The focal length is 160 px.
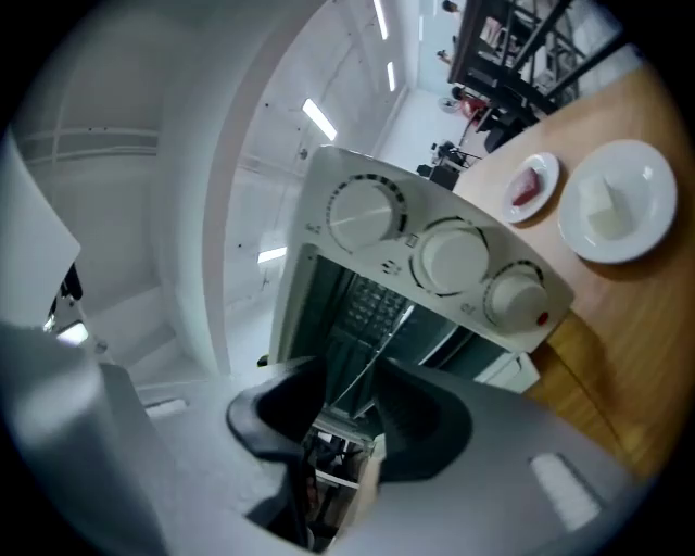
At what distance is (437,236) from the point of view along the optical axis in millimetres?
87

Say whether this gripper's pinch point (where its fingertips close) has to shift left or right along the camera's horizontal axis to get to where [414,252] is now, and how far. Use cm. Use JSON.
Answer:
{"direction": "right", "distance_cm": 4.7}

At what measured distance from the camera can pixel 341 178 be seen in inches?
3.62

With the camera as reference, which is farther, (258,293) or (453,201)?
(258,293)

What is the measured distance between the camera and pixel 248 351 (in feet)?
8.593

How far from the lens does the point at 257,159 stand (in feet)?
7.128

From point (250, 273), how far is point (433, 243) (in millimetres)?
3991

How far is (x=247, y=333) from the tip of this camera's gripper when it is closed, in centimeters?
361.9

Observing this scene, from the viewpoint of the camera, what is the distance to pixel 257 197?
2.638 meters

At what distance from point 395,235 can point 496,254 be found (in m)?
0.066

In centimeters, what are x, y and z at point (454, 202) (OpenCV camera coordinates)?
(6.0, -4.4, 7.9)

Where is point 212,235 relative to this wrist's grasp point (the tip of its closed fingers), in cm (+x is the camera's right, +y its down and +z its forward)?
(-111.4, -40.9, 98.2)

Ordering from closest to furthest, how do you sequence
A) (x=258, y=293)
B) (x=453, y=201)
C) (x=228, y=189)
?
1. (x=453, y=201)
2. (x=228, y=189)
3. (x=258, y=293)

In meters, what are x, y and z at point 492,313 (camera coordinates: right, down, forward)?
(0.101, 0.025, 0.093)

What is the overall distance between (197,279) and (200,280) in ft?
0.217

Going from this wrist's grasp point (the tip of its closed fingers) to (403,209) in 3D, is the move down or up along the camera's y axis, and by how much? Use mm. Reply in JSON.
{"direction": "up", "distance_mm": 94}

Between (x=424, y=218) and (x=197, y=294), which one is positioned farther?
(x=197, y=294)

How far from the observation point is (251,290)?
3.536 meters

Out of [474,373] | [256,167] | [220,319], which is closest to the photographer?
[474,373]

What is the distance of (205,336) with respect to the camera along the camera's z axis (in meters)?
1.448

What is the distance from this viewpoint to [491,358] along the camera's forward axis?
0.413 feet

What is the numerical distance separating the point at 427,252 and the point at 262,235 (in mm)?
3797

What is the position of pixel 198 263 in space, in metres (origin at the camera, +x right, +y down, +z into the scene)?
(-1.286, -0.130, 1.100)

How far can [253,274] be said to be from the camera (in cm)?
347.7

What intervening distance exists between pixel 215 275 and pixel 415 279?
1.763m

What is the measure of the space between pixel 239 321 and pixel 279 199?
2.757m

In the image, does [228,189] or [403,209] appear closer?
[403,209]
